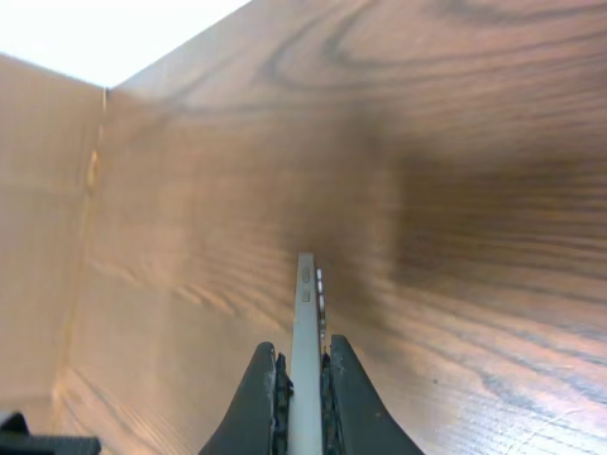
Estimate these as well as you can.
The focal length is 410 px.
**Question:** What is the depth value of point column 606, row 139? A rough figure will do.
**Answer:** Estimated at 21 centimetres.

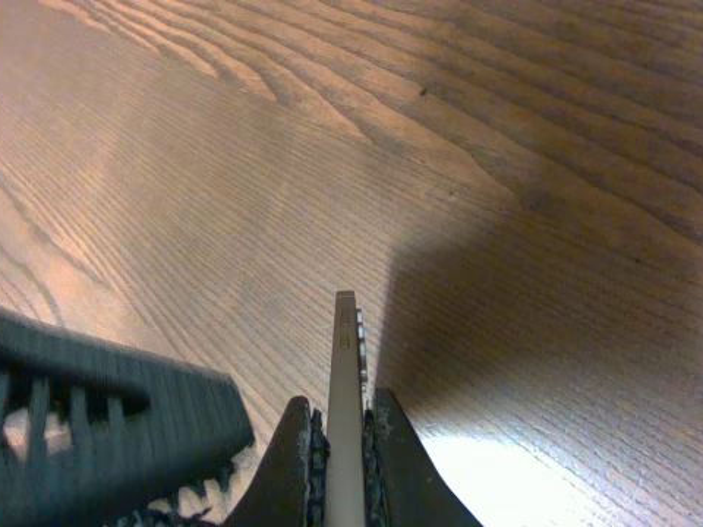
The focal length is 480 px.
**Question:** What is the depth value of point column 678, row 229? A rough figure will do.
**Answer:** Estimated at 18 centimetres.

